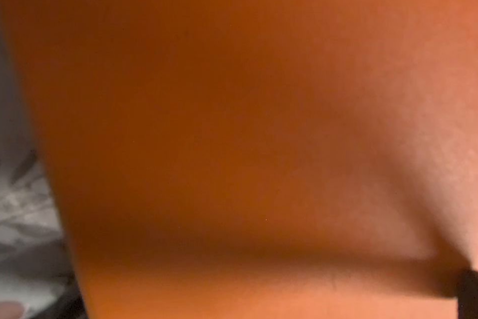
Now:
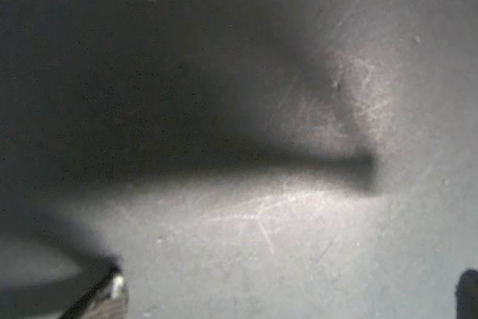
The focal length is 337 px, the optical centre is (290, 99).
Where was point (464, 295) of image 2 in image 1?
on the gripper
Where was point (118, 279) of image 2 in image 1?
moved
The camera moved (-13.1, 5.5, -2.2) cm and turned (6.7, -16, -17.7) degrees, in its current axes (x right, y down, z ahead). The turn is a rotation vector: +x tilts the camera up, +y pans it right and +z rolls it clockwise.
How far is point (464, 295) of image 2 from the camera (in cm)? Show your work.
Match in image 1: it moves with the camera, so can't triangulate
Depth by eye ≈ 9.0 cm
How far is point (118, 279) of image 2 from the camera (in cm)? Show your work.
Match in image 1: it moved, so can't triangulate
Depth by eye ≈ 9.0 cm
